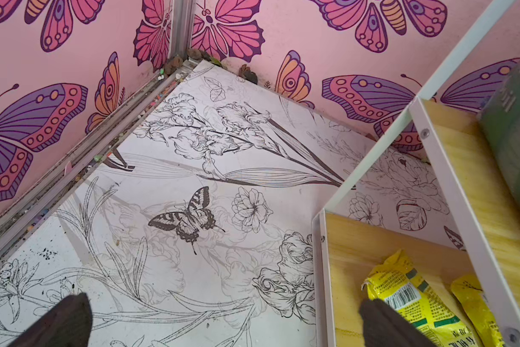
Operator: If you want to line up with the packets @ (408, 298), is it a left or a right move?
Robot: right
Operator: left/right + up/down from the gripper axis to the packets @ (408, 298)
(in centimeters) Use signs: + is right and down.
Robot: (17.5, 15.1)
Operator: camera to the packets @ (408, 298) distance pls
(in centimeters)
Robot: 27.1
